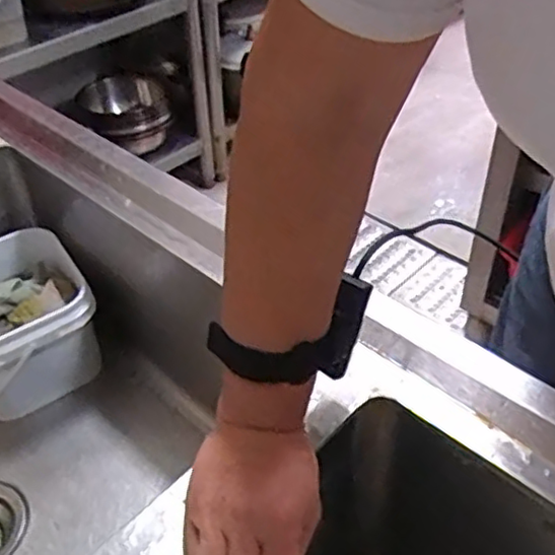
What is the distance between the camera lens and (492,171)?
4.063ft

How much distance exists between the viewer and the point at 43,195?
33.35 inches

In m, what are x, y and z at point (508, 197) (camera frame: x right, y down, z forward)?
(0.431, -0.150, 1.242)

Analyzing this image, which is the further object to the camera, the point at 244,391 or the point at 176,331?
the point at 176,331

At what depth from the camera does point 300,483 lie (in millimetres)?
399

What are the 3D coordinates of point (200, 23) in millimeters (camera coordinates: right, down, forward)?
(-210, -691, 1760)

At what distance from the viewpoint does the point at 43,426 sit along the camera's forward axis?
80.4 centimetres

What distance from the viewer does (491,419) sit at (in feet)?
1.552

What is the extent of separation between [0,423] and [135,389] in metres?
0.168

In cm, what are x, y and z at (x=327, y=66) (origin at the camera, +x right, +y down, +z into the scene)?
(2.3, -9.8, 30.3)

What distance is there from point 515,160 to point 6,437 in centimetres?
95.3

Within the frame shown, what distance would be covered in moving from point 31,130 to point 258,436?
0.600 metres

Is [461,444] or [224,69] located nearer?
[461,444]

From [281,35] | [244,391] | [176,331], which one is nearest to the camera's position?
[281,35]

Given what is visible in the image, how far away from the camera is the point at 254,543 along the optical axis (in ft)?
1.246

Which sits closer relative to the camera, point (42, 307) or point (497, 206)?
point (42, 307)

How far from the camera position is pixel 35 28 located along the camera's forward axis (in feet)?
4.715

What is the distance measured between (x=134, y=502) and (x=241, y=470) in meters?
0.356

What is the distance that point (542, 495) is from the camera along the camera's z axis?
17.12 inches

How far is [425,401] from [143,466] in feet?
1.246

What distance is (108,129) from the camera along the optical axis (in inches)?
74.32

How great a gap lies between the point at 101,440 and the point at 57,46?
1.050m

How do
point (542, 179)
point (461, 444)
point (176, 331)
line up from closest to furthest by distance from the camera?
point (461, 444)
point (176, 331)
point (542, 179)
